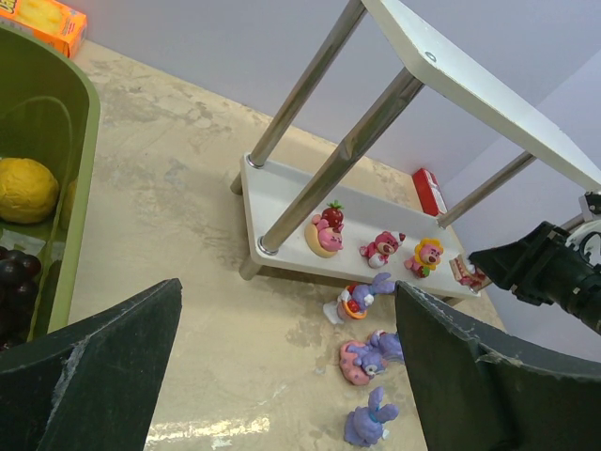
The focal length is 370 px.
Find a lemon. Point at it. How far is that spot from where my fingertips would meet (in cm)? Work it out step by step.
Where the fingertips would meet: at (286, 289), depth ≈ 14.8 cm
Lemon: at (28, 185), depth ≈ 33.1 cm
Ahead = object depth − fingertip depth = 33.1 − 14.8 = 18.3 cm
Right of the fingertips ≈ -24.6 cm
Down from the fingertips ≈ -6.4 cm
Straight-line distance = √(ahead² + right² + down²) = √(18.3² + (-24.6)² + (-6.4)²) = 31.3 cm
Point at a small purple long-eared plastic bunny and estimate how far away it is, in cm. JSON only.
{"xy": [363, 429], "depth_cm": 42.0}
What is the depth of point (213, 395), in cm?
38.8
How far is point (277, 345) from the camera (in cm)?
47.0
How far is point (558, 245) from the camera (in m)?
0.42
